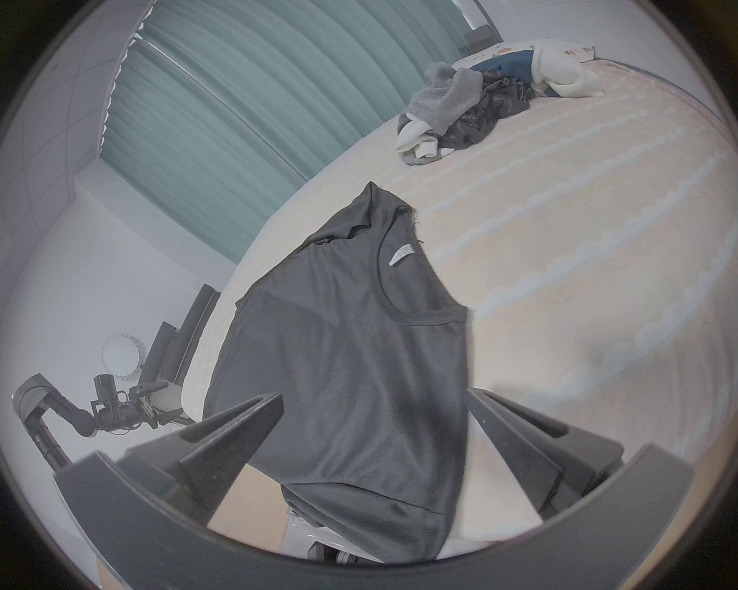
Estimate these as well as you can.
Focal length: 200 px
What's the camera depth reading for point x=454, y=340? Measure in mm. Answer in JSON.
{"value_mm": 138}
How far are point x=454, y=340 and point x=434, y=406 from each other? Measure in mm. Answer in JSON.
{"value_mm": 49}
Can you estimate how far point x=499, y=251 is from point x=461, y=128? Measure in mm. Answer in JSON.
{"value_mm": 251}
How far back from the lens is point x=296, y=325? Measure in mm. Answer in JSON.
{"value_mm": 287}
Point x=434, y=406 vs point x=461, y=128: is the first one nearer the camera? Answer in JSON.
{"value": true}
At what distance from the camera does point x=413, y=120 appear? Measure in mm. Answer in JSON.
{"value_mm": 285}
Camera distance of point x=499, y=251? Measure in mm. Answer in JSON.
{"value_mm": 152}
